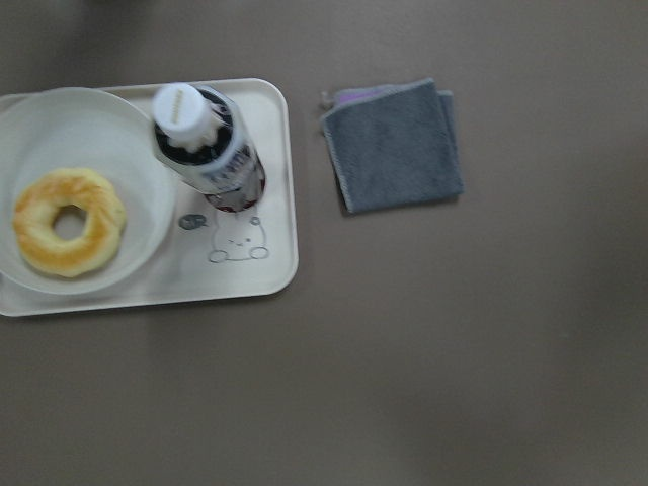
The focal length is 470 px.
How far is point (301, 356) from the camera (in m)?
0.47
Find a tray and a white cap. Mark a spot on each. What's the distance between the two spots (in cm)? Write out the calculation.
Tray: pixel (217, 253), depth ≈ 47.0 cm
White cap: pixel (180, 110), depth ≈ 27.0 cm
Offset across the image ≈ 9.1 cm
Depth offset = 47.0 − 27.0 = 20.0 cm
Total distance = √(offset across the image² + depth offset²) = √(9.1² + 20.0²) = 22.0 cm
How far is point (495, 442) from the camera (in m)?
0.47
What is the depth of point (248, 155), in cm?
33.8
